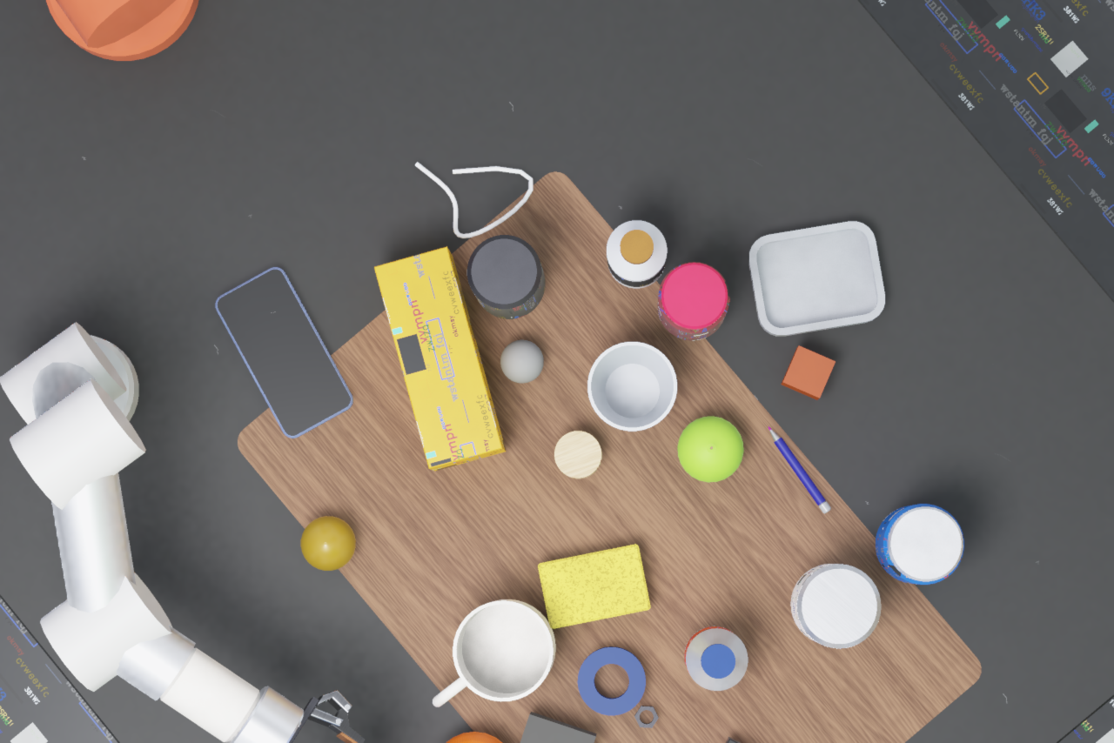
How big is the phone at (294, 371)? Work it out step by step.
Real span: about 14.8 cm
Opposite edges: (246, 282), (322, 423)
Apparent span = sqrt((322 - 246)^2 + (423 - 282)^2) = 160 px
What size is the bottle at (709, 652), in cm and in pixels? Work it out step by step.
Real span: about 5.7 cm
Opposite edges: (692, 635), (738, 681)
Apparent span = sqrt((738 - 692)^2 + (681 - 635)^2) = 65 px
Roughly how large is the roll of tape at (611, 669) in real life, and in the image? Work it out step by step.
Real span: about 6.1 cm
Opposite edges: (611, 646), (611, 714)
Apparent span = 714 - 646 = 68 px
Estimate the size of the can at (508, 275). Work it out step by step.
Real span: about 6.5 cm
Opposite edges: (470, 288), (541, 265)
Apparent span = sqrt((541 - 470)^2 + (288 - 265)^2) = 75 px
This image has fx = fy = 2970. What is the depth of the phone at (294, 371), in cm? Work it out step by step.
Distance = focal length * real span / apparent span = 2970 * 14.8 / 160 = 274.7 cm
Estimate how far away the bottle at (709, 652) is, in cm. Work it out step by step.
Distance = focal length * real span / apparent span = 2970 * 5.7 / 65 = 260.4 cm
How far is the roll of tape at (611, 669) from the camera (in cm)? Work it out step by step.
Distance = focal length * real span / apparent span = 2970 * 6.1 / 68 = 266.4 cm
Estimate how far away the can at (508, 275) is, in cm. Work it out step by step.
Distance = focal length * real span / apparent span = 2970 * 6.5 / 75 = 257.4 cm
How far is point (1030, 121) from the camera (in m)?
3.393
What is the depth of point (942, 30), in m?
3.402
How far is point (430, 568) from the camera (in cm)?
272.7
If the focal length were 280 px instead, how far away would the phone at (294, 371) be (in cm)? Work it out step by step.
Distance = focal length * real span / apparent span = 280 * 14.8 / 160 = 25.9 cm
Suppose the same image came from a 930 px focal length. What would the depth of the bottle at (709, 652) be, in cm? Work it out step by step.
Distance = focal length * real span / apparent span = 930 * 5.7 / 65 = 81.6 cm
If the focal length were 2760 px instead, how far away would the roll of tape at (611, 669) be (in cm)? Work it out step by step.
Distance = focal length * real span / apparent span = 2760 * 6.1 / 68 = 247.6 cm
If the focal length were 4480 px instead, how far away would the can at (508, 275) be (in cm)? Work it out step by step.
Distance = focal length * real span / apparent span = 4480 * 6.5 / 75 = 388.3 cm
